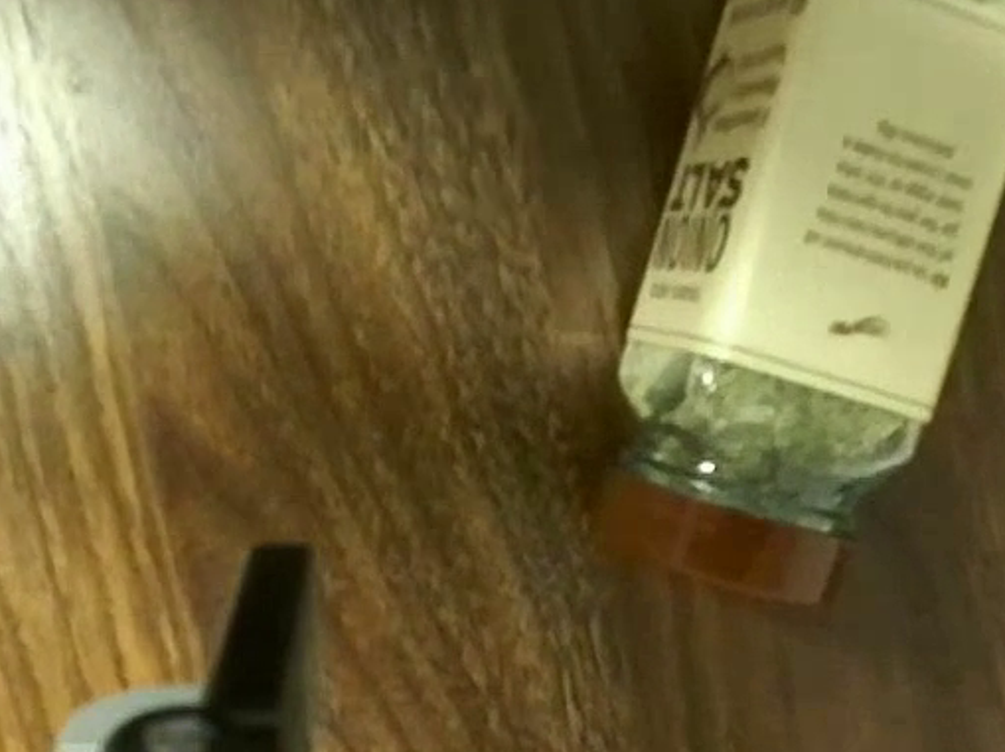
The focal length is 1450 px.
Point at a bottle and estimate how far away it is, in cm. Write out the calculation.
Position in the image: (877, 52)
Opposite edges: (664, 210), (966, 303)
Span in pixels = √((966 − 664)² + (303 − 210)²) = 316 px
Physical span ≈ 5.2 cm
Distance from the camera = focal length × physical span ÷ span in pixels = 1450 × 5.2 ÷ 316 = 23.9 cm
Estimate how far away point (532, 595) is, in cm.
26.7
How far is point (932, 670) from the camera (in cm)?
28.6
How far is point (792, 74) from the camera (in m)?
0.219
